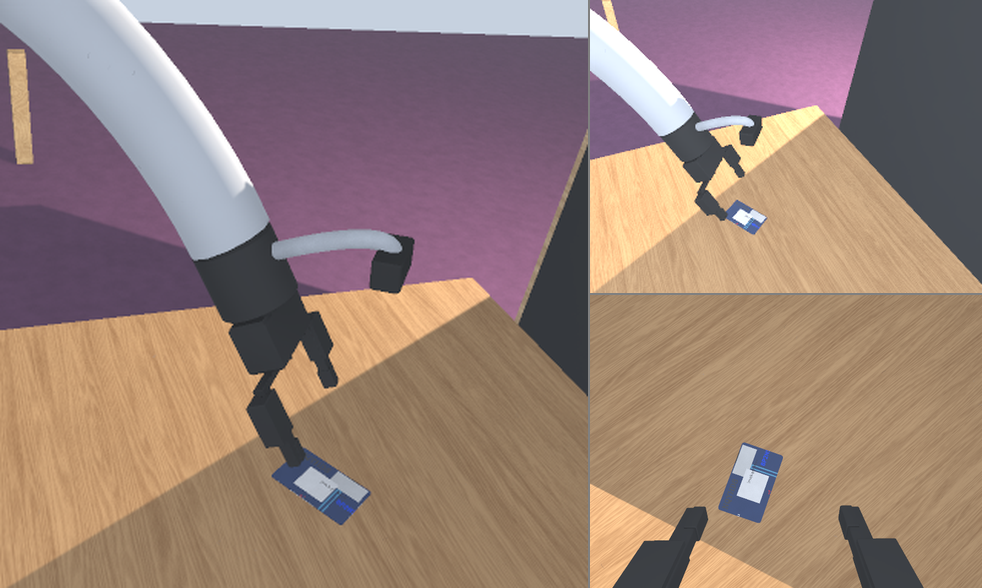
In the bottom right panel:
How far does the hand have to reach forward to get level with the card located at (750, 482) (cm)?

Approximately 9.6 centimetres.

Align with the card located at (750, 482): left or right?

Left.

